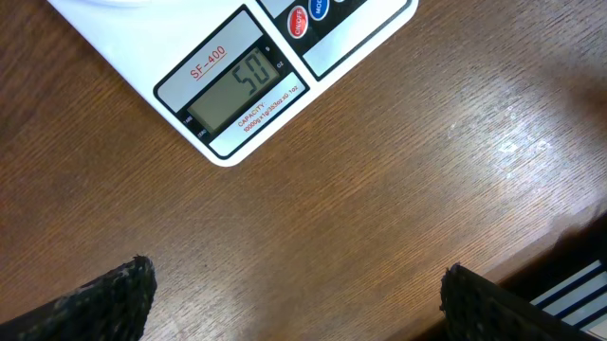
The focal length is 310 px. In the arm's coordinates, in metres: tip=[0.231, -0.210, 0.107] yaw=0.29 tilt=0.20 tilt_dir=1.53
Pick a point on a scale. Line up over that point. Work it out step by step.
Scale: pixel (229, 62)
Spot straight below the gripper: (291, 174)
Offset right in the picture ≈ -0.034 m
Offset up in the picture ≈ 0.071 m
Picture right, in the arm's axes = (cos(yaw), sin(yaw)) = (cos(0.29), sin(0.29)) = (0.958, 0.286)
Picture up, in the arm's axes = (-sin(yaw), cos(yaw)) = (-0.286, 0.958)
Move = offset right × picture right + offset up × picture up = -0.034 × (0.958, 0.286) + 0.071 × (-0.286, 0.958) = (-0.053, 0.058) m
Target = tip + move = (0.231, -0.210) + (-0.053, 0.058) = (0.178, -0.152) m
Distance to move = √((-0.053)² + 0.058²) = 0.079 m
Lined up before the move (within 0.02 m)? 0.079 ≥ 0.02, so no
